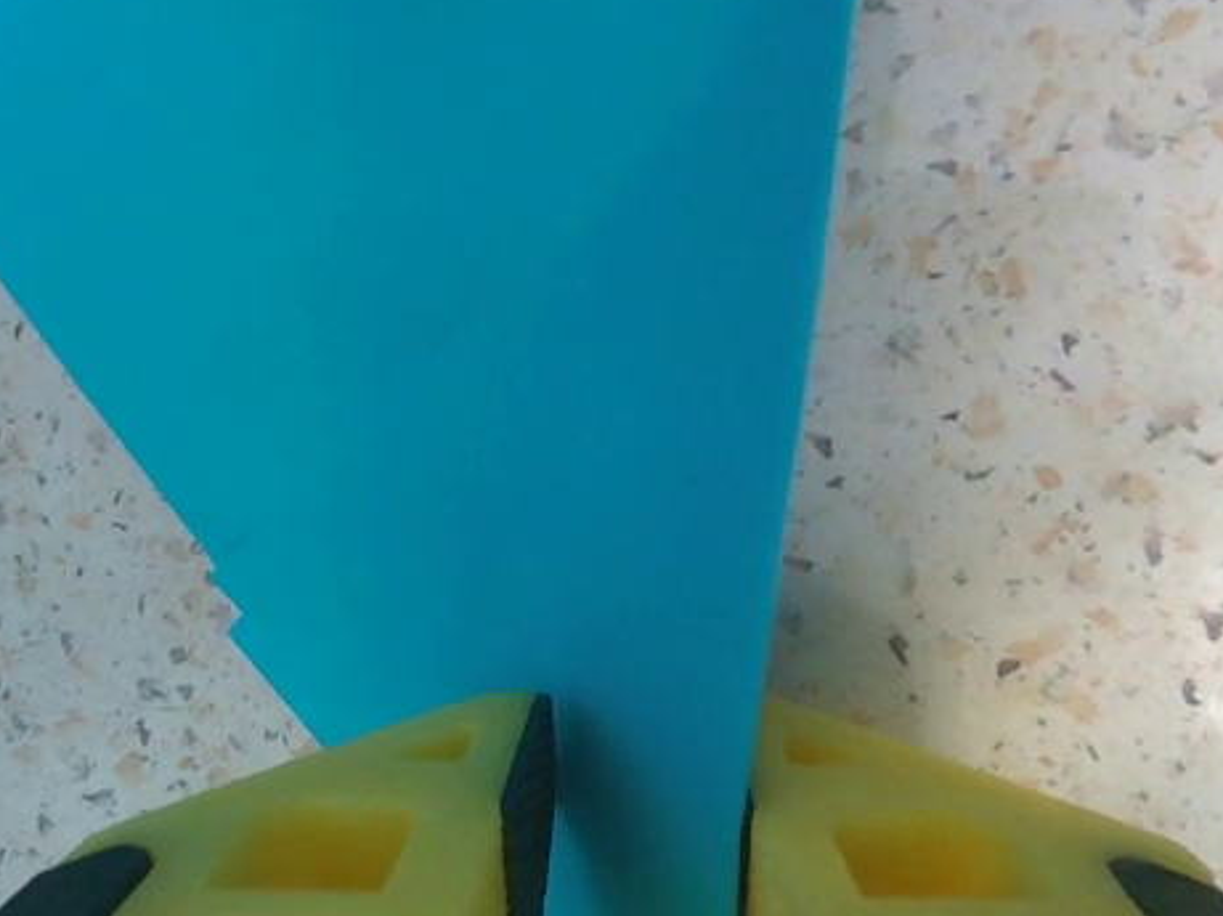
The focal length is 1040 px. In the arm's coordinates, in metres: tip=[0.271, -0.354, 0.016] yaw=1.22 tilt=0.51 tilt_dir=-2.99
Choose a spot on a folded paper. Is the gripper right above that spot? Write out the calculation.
Folded paper: at (481, 258)
Where the gripper would land: (626, 742)
Gap right in the picture: about -0.015 m
Gap up in the picture: about 0.044 m
Picture right, in the arm's axes = (cos(yaw), sin(yaw)) = (cos(1.22), sin(1.22)) = (0.344, 0.939)
Picture up, in the arm's axes = (-sin(yaw), cos(yaw)) = (-0.939, 0.344)
Move = gap right * picture right + gap up * picture up = -0.015 * (0.344, 0.939) + 0.044 * (-0.939, 0.344) = (-0.046, 0.001) m
Goal = tip + move = (0.271, -0.354) + (-0.046, 0.001) = (0.225, -0.353) m
Length of the move = sqrt((-0.046)^2 + 0.001^2) = 0.046 m
Lined up (within 0.02 m)? 0.046 >= 0.02, so no
